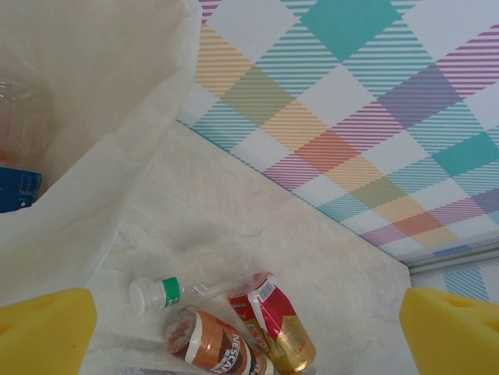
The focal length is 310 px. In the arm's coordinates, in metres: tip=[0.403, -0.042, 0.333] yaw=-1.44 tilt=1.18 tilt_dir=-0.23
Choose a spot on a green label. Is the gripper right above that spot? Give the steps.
Green label: at (172, 287)
Going straight down, the gripper lands at: (33, 364)
Offset right in the image ≈ 0.108 m
Offset up in the image ≈ 0.081 m
Image right, in the arm's axes = (cos(yaw), sin(yaw)) = (cos(-1.44), sin(-1.44)) = (0.130, -0.991)
Image up, in the arm's axes = (-sin(yaw), cos(yaw)) = (0.991, 0.130)
Move = offset right × image right + offset up × image up = 0.108 × (0.130, -0.991) + 0.081 × (0.991, 0.130) = (0.094, -0.096) m
Target = tip + move = (0.403, -0.042) + (0.094, -0.096) = (0.497, -0.138) m
Length of the move = √(0.094² + (-0.096)²) = 0.134 m
Lined up (within 0.02 m)? 0.134 ≥ 0.02, so no
